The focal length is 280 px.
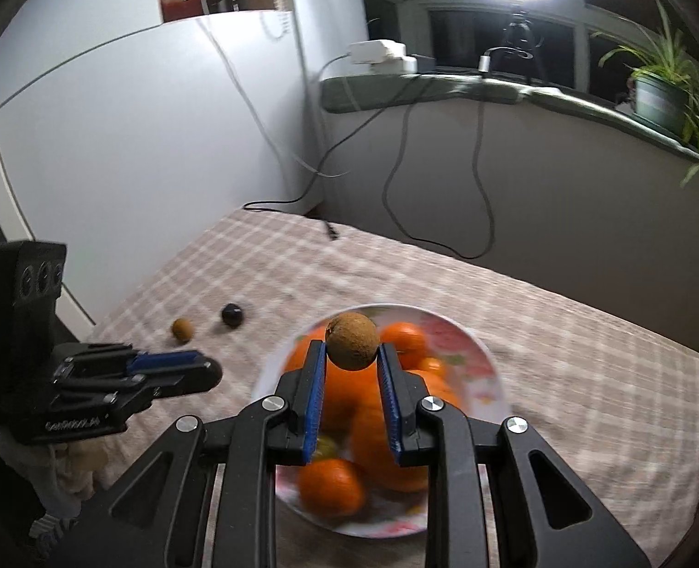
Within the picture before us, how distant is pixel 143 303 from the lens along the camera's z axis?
0.327 meters

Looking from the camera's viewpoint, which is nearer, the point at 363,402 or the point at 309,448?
the point at 309,448

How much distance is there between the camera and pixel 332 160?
62.9 centimetres

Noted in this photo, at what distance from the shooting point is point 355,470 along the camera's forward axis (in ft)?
0.414

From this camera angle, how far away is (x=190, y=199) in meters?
0.426

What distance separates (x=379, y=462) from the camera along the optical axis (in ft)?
0.395

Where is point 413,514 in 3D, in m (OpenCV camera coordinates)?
(0.037, 0.133, 0.121)

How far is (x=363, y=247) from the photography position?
0.352 metres

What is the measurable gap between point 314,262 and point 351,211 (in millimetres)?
394

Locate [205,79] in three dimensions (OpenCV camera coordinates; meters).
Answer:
(-0.249, -0.353, 0.349)

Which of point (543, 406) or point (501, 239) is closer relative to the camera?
point (543, 406)

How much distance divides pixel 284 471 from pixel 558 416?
21.1 centimetres

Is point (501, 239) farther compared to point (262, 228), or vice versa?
point (501, 239)

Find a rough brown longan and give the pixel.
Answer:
(352, 340)

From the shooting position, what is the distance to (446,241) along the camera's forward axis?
1.969 feet

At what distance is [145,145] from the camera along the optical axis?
0.317 metres

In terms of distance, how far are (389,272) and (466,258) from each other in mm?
349

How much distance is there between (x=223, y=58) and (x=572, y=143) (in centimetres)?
62.5
